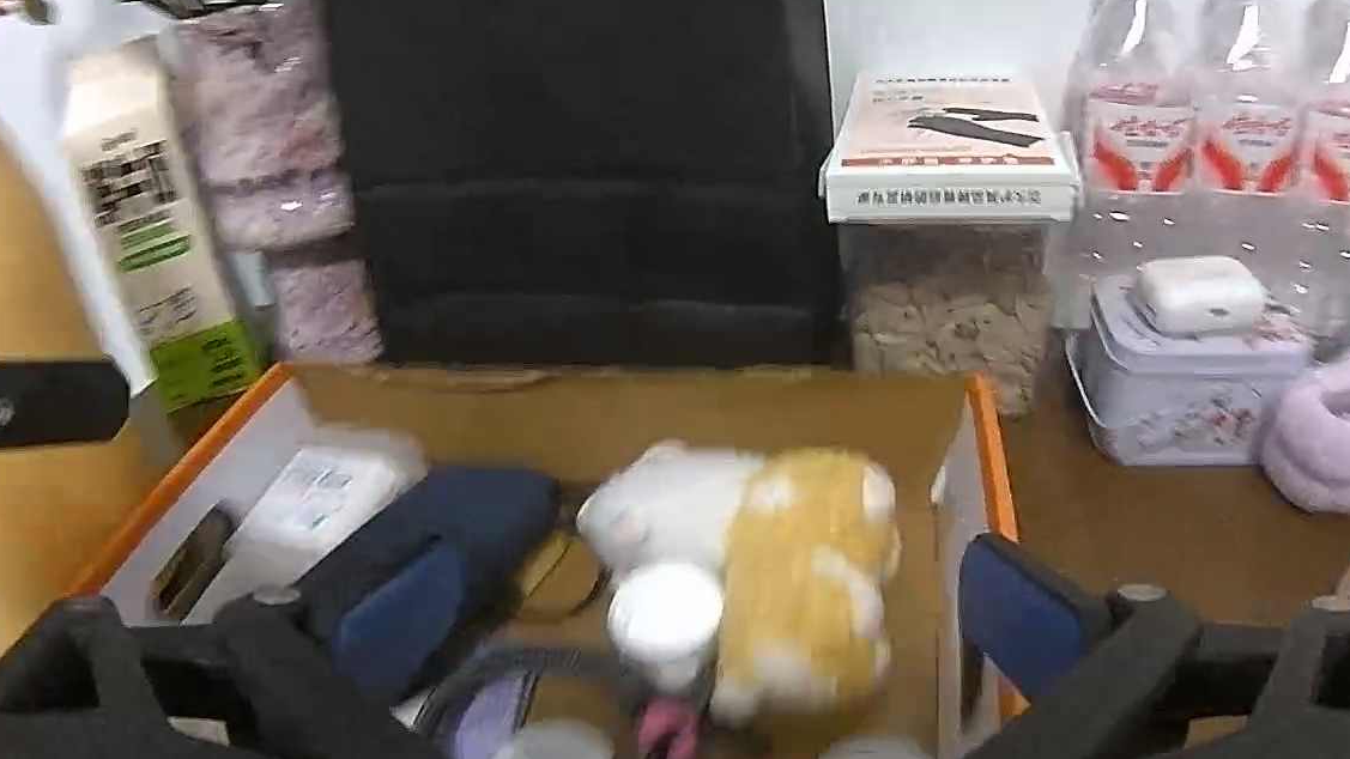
(1) If the image were rotated 180 degrees, which side would the bottle near (1243,70) be on, right or left?
Solution: left
(2) Sweeping your gaze from the left side of the picture, which of the bottle near (1243,70) or the plush toy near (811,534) would you notice later?
Solution: the bottle
(3) Sweeping upward from the bottom border of the picture, would the white lid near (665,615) be reached before the bottle near (1243,70)?
Solution: yes
